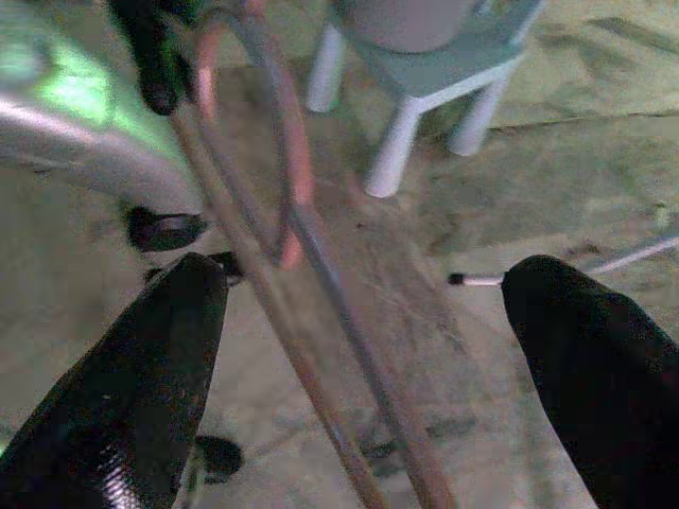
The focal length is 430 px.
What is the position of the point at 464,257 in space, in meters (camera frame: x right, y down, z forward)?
(0.267, 0.013, 0.927)

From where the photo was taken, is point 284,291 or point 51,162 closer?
point 51,162

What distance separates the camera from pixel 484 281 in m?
0.891

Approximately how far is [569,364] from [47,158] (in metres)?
0.345

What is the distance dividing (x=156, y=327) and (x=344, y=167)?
0.932 metres

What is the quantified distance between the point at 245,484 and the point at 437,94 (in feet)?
2.420

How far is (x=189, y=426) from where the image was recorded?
3.09 inches

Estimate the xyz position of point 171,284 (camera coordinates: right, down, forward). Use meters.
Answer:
(-0.033, 0.006, 0.083)

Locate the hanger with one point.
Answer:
[319, 276]

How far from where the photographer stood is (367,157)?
3.273 feet

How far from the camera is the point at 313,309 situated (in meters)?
0.845

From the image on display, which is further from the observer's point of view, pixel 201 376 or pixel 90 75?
pixel 90 75

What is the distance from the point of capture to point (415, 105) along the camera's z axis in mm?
750

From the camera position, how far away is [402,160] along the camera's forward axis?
86.6cm

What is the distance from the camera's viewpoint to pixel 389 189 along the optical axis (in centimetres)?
92.9

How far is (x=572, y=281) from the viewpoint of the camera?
8.4 cm

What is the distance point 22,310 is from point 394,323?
2.385ft

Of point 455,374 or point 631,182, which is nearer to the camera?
point 455,374
